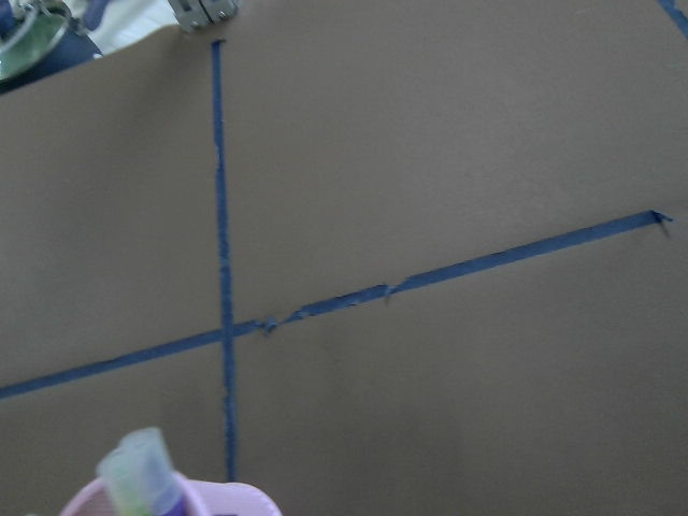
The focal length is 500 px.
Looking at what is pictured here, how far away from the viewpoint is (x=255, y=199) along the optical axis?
42.9 cm

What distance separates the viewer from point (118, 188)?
1.583 ft

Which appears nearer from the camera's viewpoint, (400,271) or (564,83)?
(400,271)

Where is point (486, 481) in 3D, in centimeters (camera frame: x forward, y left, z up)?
(28.4, -8.1, -12.9)

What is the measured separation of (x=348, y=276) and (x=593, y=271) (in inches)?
6.52

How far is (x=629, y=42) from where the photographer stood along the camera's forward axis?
15.65 inches

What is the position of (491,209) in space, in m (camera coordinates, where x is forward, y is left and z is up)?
(0.363, -0.107, 0.035)

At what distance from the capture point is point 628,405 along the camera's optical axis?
282mm

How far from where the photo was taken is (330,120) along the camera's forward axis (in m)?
0.447

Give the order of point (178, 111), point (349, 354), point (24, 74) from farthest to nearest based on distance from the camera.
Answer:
point (24, 74) → point (178, 111) → point (349, 354)

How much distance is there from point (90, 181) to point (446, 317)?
38.2 centimetres

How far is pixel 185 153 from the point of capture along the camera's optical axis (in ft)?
1.574

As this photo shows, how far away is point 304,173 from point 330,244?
7.8 cm

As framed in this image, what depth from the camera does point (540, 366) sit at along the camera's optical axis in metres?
0.305

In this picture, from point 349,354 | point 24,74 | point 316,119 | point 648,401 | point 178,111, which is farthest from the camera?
point 24,74

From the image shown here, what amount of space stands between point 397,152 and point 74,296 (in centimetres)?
30.6

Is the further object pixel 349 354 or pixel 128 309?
pixel 128 309

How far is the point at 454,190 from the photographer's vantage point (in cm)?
37.8

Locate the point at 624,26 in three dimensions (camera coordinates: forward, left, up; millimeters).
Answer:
(406, -229, 189)

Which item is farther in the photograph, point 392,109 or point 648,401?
point 392,109

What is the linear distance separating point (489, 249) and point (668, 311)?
0.369ft

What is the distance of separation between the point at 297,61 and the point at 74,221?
0.267 metres

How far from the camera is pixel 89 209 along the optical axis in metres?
0.481
